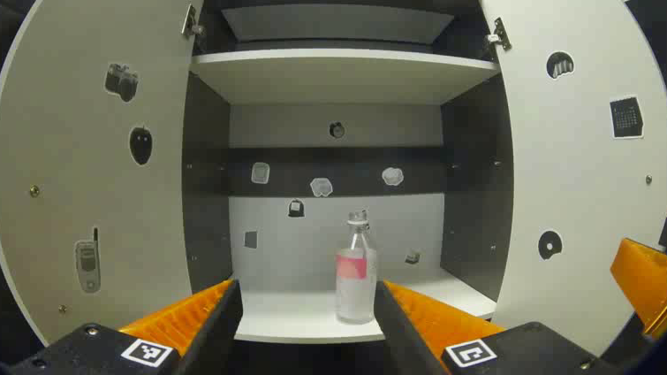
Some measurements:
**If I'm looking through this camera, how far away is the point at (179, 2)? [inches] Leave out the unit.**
9.4

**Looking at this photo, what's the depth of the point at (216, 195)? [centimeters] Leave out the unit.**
49.9

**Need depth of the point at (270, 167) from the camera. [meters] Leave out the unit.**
0.582

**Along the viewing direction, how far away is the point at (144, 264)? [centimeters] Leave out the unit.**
22.2

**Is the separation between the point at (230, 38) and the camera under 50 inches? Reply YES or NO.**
YES

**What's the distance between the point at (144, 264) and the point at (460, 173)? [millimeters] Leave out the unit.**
553

